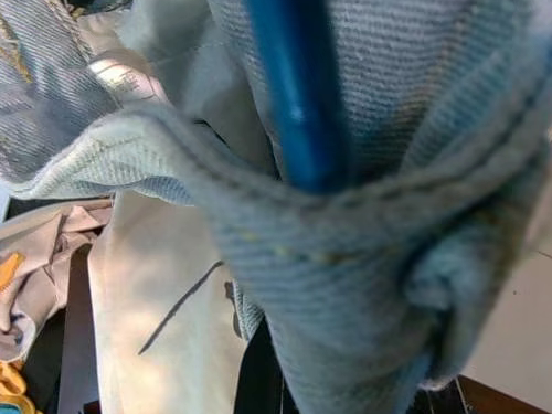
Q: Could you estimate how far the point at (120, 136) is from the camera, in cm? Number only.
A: 7.2
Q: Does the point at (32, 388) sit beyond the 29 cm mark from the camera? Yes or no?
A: yes
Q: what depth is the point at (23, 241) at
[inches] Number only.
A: 21.3
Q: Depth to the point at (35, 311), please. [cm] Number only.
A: 51.9
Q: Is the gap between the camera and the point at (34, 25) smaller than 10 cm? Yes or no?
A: no
